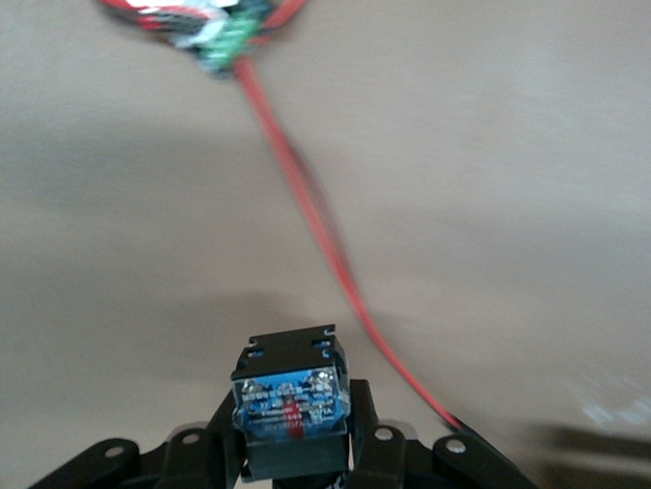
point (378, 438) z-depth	114 mm
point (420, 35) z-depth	162 mm
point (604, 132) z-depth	172 mm
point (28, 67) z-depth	161 mm
